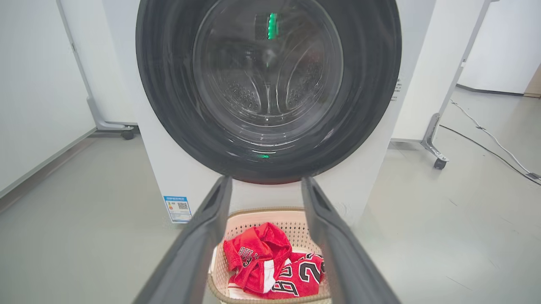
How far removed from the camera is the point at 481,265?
52.4 cm

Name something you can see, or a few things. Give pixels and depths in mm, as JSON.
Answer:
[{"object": "door", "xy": [268, 85], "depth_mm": 437}, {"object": "clothes", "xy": [271, 265], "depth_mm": 433}, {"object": "basket", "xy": [253, 213], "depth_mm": 501}]

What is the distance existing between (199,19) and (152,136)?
26.5 cm

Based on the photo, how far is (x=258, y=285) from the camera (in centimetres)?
41.9

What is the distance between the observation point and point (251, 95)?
0.447 m

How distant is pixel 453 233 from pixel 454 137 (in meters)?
0.865

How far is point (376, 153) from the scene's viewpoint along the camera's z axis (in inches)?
18.31

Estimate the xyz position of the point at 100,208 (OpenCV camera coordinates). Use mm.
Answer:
(-543, 187, 654)

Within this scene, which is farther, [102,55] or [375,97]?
[102,55]

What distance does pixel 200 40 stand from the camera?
37.5 cm

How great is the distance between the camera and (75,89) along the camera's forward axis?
81.7 centimetres

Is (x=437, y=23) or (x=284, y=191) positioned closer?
(x=284, y=191)

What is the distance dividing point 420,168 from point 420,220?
355 millimetres

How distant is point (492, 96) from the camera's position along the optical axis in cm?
222.1

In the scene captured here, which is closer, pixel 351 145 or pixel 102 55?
pixel 351 145

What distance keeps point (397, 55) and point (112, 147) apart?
1141 millimetres

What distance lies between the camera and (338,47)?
0.368m

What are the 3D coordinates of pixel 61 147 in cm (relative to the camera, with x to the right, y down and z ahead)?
(-83.9, -1.3, 80.3)
